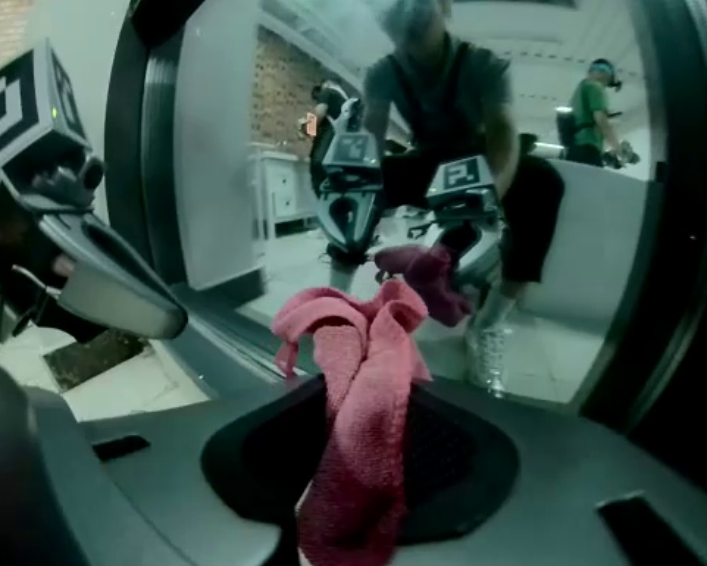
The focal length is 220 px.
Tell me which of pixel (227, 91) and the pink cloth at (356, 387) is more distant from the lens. Pixel (227, 91).
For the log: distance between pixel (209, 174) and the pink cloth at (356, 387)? Roughly 739 millimeters.
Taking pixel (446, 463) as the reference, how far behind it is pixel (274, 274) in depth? Roughly 1048 millimeters.
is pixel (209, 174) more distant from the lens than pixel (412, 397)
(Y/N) Y.
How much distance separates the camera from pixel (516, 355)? Roughly 493 millimeters.
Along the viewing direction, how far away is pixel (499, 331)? Roughly 462 millimeters.
